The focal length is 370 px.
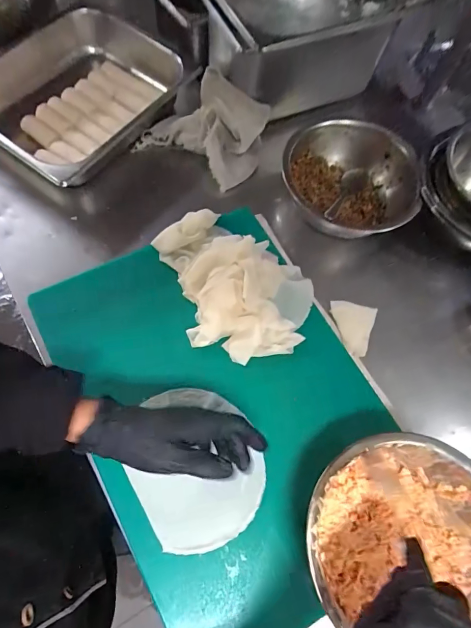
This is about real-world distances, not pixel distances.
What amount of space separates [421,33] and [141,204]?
2.541 ft

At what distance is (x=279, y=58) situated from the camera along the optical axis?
1.785ft

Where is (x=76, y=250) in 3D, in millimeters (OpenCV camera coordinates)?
(-242, -94, 556)

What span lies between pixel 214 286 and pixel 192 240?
0.092m

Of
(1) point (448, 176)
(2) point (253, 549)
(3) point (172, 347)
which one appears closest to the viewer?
(2) point (253, 549)

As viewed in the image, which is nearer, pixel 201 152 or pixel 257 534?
pixel 257 534

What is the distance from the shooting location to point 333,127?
638 mm

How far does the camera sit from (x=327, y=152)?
65.5 centimetres

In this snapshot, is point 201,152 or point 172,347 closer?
point 172,347

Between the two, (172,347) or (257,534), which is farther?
(172,347)

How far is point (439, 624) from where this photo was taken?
24.6 centimetres

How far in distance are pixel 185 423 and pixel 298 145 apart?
48.3 centimetres

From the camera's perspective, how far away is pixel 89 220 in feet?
1.900

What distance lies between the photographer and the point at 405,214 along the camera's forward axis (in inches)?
22.04

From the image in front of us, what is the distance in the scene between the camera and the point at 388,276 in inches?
26.06

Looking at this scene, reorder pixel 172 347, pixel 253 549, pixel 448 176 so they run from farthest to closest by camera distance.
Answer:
1. pixel 448 176
2. pixel 172 347
3. pixel 253 549

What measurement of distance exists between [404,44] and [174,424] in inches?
39.74

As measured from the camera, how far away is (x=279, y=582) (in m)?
0.383

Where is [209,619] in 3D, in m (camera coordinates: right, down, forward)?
(-0.028, 0.317, 0.360)

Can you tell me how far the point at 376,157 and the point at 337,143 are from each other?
0.066 metres

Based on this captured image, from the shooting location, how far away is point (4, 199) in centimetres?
57.2

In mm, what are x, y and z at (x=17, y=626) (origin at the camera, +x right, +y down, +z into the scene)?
(-174, 248, 264)

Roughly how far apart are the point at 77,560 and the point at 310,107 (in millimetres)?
774
